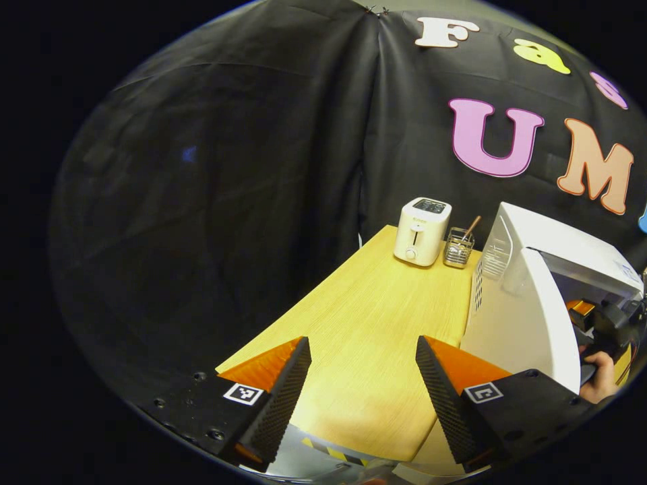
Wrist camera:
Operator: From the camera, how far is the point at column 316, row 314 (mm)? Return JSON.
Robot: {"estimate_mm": 395}
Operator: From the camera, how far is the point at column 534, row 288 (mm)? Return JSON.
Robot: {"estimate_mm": 131}
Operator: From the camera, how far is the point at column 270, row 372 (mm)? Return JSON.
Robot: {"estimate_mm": 90}
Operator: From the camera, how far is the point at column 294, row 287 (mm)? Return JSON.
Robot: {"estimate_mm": 691}
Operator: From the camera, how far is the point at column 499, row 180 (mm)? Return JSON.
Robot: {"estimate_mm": 488}
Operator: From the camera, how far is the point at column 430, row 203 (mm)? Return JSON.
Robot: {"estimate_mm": 582}
